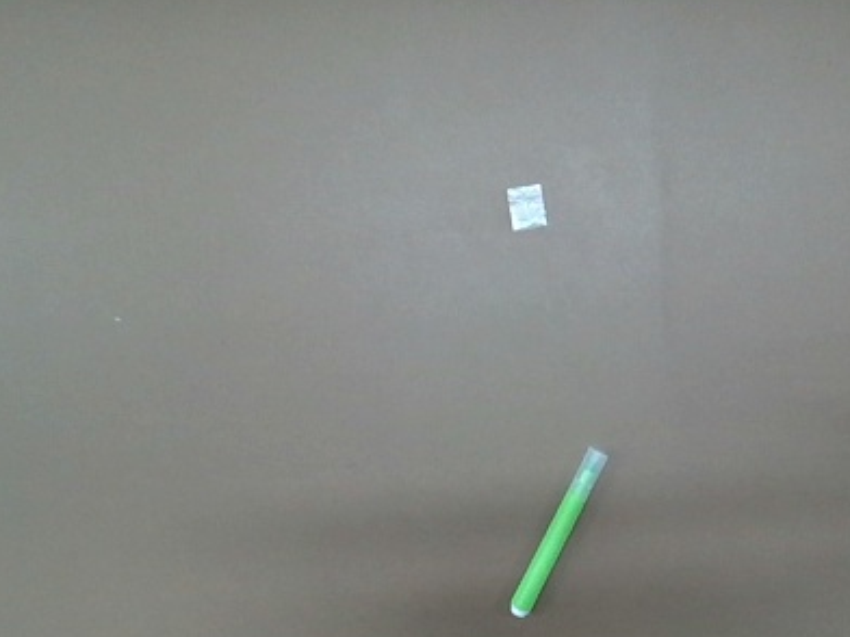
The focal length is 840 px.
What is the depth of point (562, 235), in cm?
58.4
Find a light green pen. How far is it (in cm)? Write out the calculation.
Location: (562, 525)
Edges: (516, 617), (598, 452)
Size in the image = √((598 − 516)² + (617 − 452)²) = 184 px
Real size ≈ 13.2 cm
Depth = focal length × real size ÷ size in the image = 840 × 13.2 ÷ 184 = 60.3 cm
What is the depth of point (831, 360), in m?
0.584
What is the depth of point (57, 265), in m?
0.599
